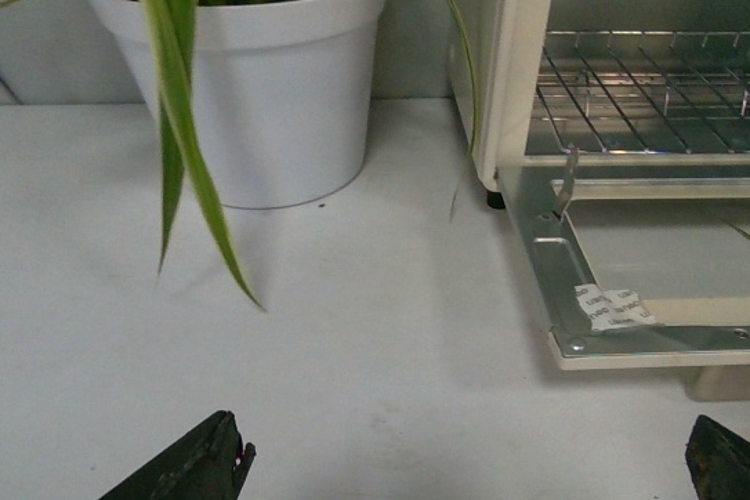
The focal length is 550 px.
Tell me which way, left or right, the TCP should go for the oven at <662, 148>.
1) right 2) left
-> 1
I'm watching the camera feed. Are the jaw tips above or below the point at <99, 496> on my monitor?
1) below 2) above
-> 2
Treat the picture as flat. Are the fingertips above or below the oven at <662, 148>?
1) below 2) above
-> 1
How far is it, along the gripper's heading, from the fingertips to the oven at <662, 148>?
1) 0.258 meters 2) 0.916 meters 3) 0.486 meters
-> 1
